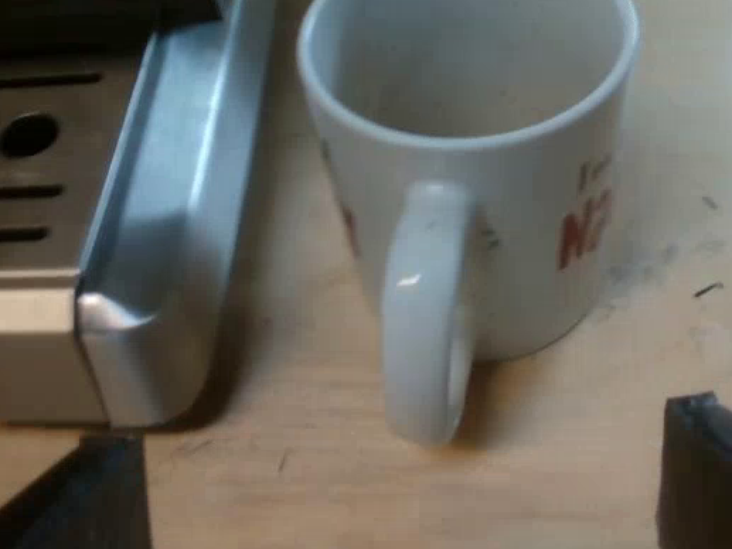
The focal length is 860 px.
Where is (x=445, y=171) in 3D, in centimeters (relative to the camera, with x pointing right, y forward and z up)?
(1.8, 19.6, 2.3)

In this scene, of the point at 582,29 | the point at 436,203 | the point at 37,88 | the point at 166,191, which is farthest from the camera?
the point at 37,88

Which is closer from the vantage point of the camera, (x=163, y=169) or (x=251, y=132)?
(x=163, y=169)

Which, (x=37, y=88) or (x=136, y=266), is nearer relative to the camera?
(x=136, y=266)

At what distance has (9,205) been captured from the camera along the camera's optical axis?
248mm

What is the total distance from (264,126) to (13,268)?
0.436 ft

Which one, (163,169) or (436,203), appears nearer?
(436,203)

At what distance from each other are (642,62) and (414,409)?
20.4 centimetres

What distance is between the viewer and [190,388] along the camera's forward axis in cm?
24.8

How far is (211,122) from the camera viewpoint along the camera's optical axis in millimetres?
269

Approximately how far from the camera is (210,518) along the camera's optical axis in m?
0.246

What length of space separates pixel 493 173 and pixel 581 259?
0.185 ft

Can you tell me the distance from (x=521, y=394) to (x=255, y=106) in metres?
0.137

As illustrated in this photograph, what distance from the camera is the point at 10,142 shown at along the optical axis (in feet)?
0.878

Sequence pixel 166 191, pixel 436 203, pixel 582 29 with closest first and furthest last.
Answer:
pixel 436 203
pixel 582 29
pixel 166 191

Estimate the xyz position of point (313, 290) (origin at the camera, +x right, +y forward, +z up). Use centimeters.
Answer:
(-1.8, 29.0, -0.5)

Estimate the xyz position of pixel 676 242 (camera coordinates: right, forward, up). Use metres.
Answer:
(0.102, 0.285, 0.011)

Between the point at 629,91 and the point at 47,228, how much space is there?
215 mm

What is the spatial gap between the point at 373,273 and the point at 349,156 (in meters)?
0.049

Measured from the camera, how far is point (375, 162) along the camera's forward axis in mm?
201

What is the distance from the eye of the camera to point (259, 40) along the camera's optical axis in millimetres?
321

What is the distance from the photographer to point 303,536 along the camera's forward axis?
24.0cm

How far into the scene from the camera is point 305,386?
0.880 feet
